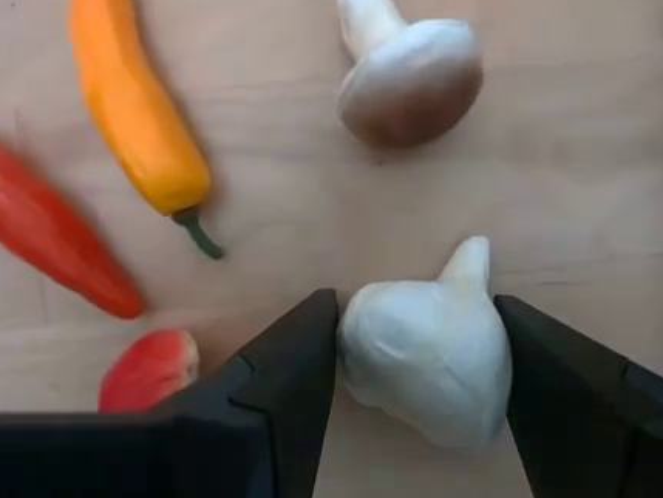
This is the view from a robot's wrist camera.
Give me the width of the white garlic bulb, please. Answer in millimeters. No need to be exact. Write numbers in words.
Thirty-two millimetres.
What is the distance between the white garlic bulb seen at (422, 333) and the mushroom seen at (411, 84), measured point to point, in millimeters? No need to be exact. Write numbers in words.
Forty-three millimetres.
